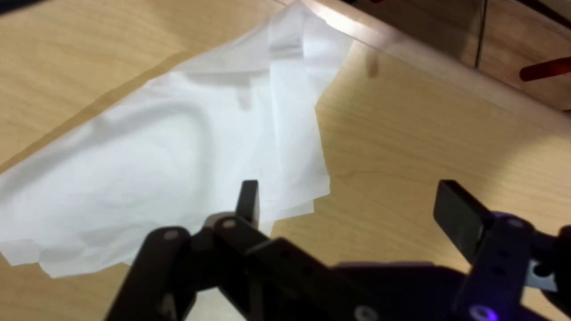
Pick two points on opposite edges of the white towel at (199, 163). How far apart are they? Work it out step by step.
True span: about 24.1 cm
Edge pixels: (12, 265), (318, 99)
Apparent span = sqrt((318 - 12)^2 + (265 - 99)^2) = 348 px
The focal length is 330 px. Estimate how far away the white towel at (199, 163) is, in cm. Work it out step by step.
Distance = focal length * true span / apparent span = 330 * 24.1 / 348 = 22.9 cm
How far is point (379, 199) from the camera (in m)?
0.270
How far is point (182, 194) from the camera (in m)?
0.232
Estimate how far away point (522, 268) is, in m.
0.087
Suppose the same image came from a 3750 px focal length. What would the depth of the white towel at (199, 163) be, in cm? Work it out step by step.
Distance = focal length * true span / apparent span = 3750 * 24.1 / 348 = 259.7 cm
